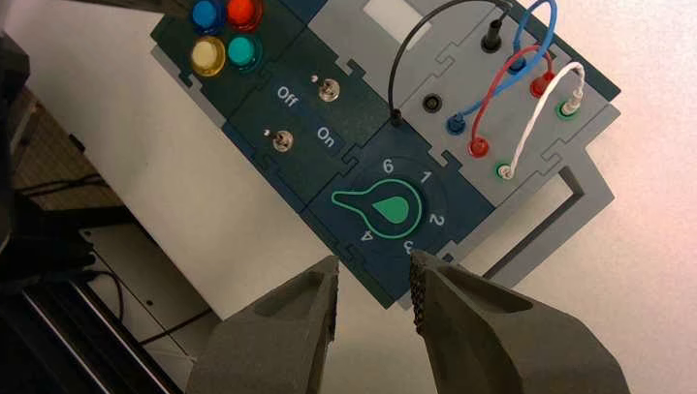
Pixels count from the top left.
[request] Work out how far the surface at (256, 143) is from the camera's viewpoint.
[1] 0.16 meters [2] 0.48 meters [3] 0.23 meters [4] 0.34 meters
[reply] 4
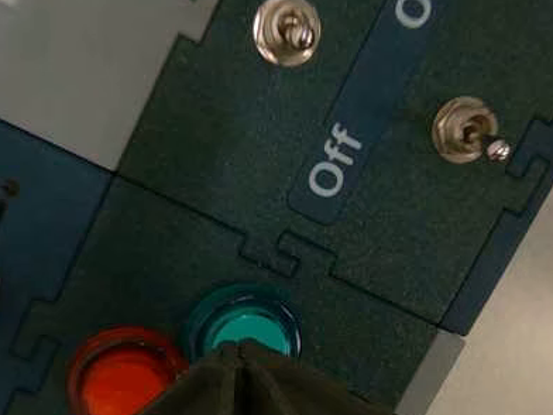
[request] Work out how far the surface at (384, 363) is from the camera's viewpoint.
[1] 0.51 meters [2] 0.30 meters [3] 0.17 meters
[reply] 3
